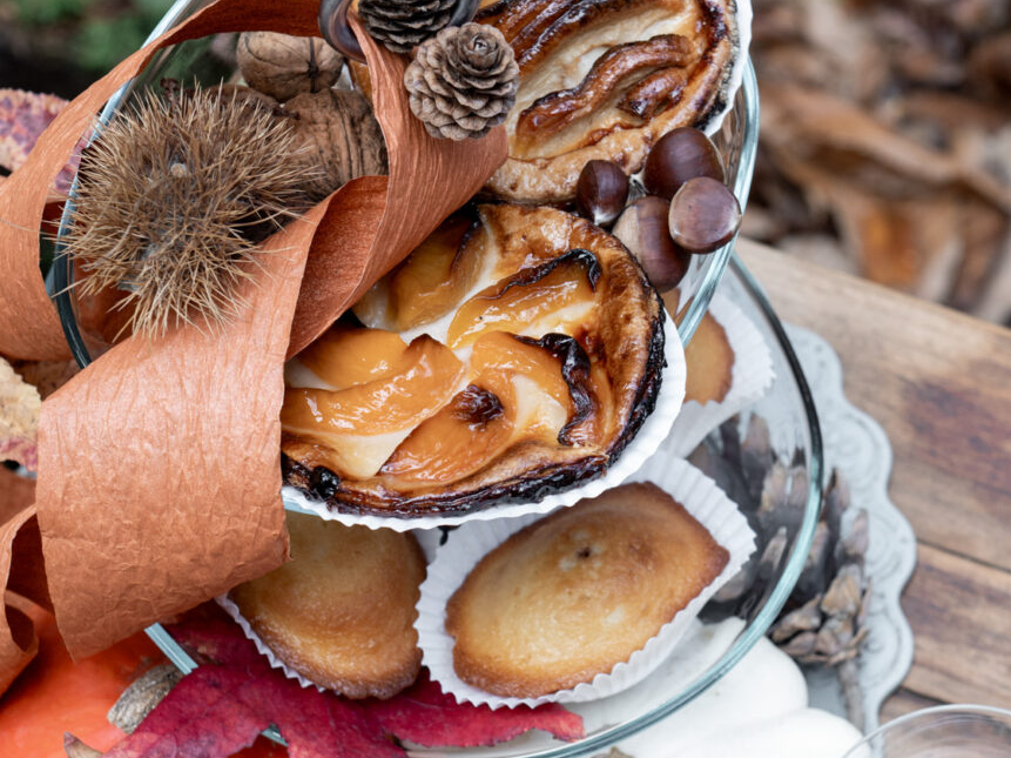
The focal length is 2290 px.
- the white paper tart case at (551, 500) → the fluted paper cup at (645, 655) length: 9.5 cm
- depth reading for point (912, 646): 78.6 cm
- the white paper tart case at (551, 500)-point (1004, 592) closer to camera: The white paper tart case at (551, 500)
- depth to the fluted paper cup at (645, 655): 71.3 cm
